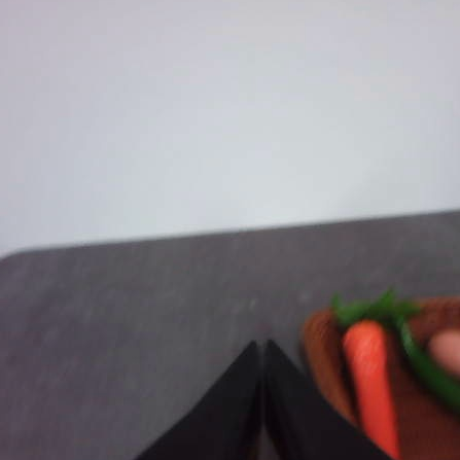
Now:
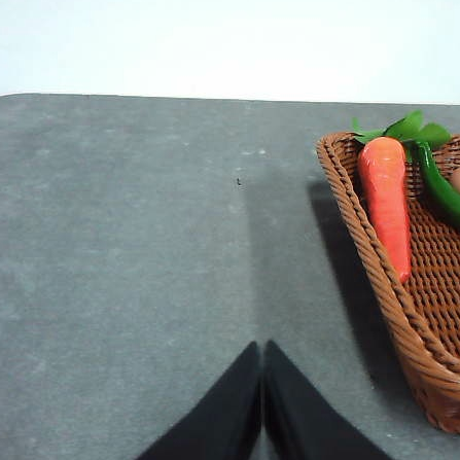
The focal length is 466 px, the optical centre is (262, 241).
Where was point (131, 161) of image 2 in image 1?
[133, 333]
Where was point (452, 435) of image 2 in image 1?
out of view
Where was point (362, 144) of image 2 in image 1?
[344, 327]
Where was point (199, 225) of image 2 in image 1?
hidden
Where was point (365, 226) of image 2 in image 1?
hidden
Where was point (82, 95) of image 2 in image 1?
[80, 245]
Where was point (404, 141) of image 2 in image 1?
[382, 316]
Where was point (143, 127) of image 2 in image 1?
[141, 283]
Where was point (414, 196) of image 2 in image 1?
[397, 361]
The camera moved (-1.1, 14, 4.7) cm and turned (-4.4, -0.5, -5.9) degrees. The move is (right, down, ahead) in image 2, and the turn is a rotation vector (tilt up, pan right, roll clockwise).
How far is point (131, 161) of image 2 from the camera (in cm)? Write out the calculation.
Match in image 1: (133, 333)
Lens distortion: small
Without the rotation = (133, 333) rotated by (4.4, 0.5, 5.9) degrees = (132, 283)
Disparity in y = 283 − 161 = 122 px
Pixels from centre = 283 − 241 = 42 px
Depth = (focal length × move down − pixels from centre × move ahead) ÷ disparity = (466 × 14 − 42 × 4.7) ÷ 122 = (6524 − 197.4) ÷ 122 = 6326.6 ÷ 122 = 51.9 cm
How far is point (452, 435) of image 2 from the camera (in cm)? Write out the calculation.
Match in image 1: out of view, so can't triangulate
Estimated depth ≈ 24.3 cm
